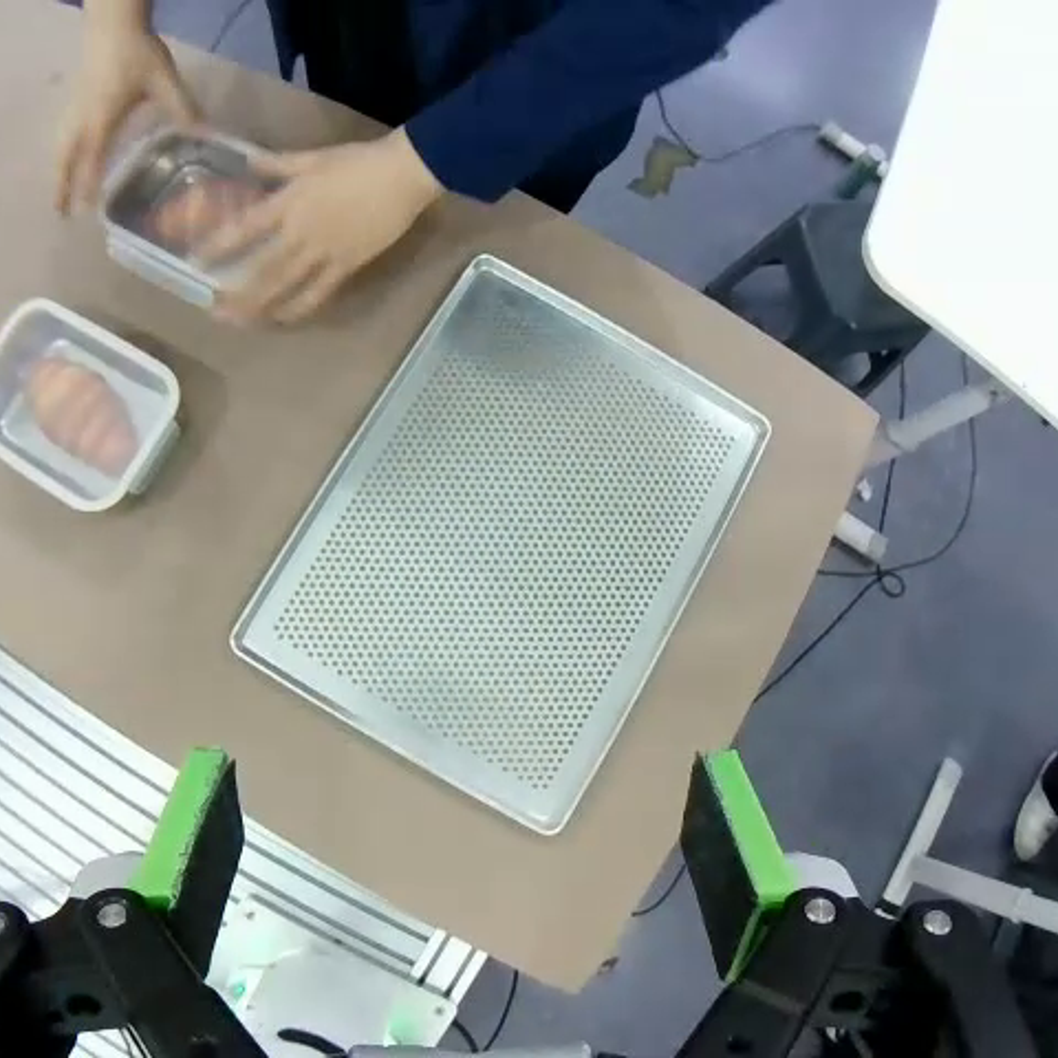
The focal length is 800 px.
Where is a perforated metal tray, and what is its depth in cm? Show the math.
Pixel: (474, 594)
Endpoints: (388, 745), (628, 334)
Size in pixels = √((628 − 388)² + (745 − 334)²) = 476 px
Physical size ≈ 40.7 cm
Distance from the camera = focal length × physical size ÷ size in pixels = 800 × 40.7 ÷ 476 = 68.4 cm
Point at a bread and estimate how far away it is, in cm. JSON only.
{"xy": [84, 417], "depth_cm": 60.9}
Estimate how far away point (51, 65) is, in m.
0.705
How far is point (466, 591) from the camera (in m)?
0.643
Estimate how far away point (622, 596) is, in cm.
64.9
